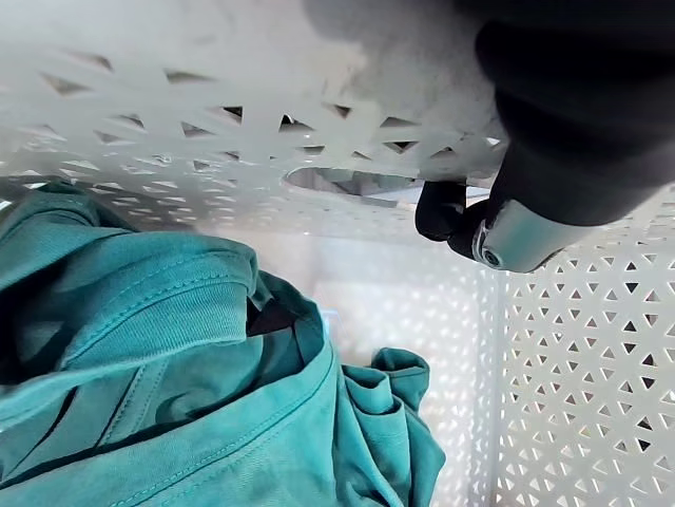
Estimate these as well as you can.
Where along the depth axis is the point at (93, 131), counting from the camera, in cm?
6.4 centimetres.
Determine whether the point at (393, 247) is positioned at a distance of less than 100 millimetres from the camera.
No.
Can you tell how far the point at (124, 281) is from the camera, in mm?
86 millimetres.
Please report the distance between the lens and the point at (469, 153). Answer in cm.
7.1 centimetres.
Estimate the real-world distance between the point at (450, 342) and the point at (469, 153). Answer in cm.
19.3 centimetres.
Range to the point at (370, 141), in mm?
67 millimetres.
